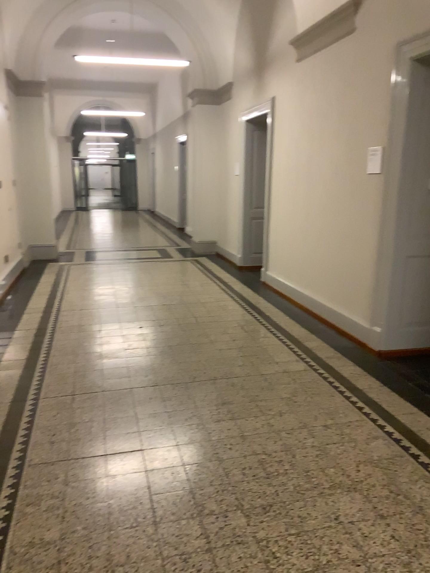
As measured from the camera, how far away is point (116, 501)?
2.24 meters

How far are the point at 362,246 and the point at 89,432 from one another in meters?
2.89

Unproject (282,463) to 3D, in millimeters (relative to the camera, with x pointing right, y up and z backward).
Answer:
(368, -989, -2561)

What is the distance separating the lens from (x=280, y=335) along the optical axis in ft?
15.1

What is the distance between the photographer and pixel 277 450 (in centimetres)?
269

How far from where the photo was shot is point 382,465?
8.34ft

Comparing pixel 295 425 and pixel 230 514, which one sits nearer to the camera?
pixel 230 514

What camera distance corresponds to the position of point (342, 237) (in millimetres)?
4668

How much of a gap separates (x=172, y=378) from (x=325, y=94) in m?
3.29

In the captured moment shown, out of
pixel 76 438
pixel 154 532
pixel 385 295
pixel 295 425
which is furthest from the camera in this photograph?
pixel 385 295

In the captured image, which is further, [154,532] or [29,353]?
[29,353]

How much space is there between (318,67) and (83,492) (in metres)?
4.57

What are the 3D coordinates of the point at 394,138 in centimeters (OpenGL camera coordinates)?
(143, 112, -377)

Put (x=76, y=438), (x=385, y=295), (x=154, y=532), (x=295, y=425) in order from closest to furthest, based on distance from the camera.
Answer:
(x=154, y=532), (x=76, y=438), (x=295, y=425), (x=385, y=295)

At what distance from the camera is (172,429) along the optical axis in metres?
2.89

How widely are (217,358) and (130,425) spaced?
125cm

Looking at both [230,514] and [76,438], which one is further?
[76,438]

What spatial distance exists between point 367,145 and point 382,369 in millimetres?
1947

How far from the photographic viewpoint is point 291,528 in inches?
82.0

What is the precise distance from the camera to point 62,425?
2920 millimetres

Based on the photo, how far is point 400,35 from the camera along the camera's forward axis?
3.70m

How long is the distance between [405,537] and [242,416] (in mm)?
1225

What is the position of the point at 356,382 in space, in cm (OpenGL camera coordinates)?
(106, -77, -355)
